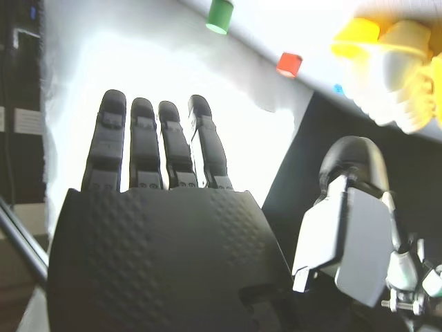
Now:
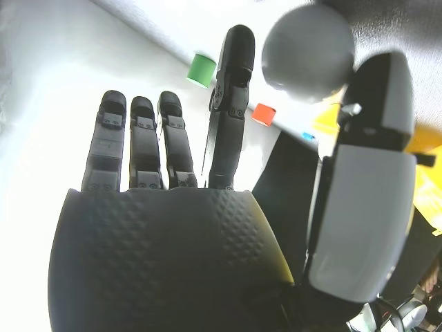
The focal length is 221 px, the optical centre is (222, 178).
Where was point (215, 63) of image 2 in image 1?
[231, 5]
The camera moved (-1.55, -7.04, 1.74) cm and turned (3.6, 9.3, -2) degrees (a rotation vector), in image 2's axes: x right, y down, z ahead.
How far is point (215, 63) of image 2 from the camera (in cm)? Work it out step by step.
In image 1: (231, 5)
Lens distortion: too large to triangulate
Depth by eye ≈ 31.6 cm
